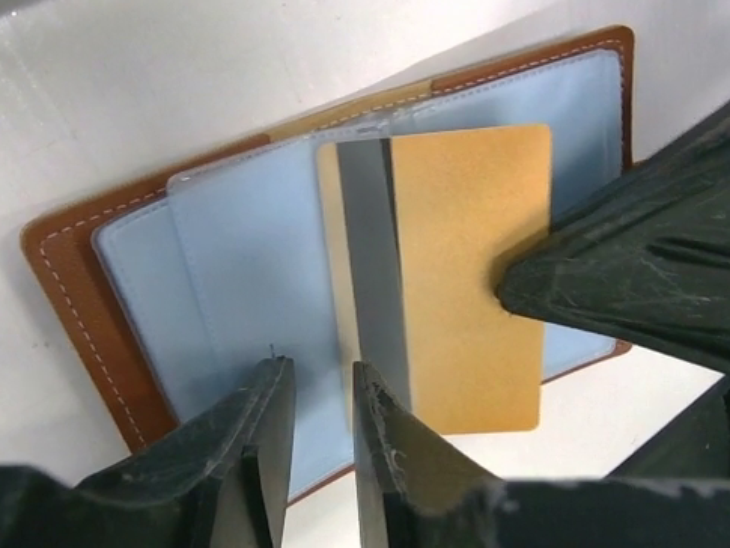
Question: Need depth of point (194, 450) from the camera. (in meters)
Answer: 0.083 meters

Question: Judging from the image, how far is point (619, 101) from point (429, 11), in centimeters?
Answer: 6.1 centimeters

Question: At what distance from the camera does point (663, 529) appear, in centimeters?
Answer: 3.2 centimeters

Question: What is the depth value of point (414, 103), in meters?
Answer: 0.149 meters

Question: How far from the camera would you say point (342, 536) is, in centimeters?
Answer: 18.9 centimeters

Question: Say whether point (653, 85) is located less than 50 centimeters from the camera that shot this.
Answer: Yes

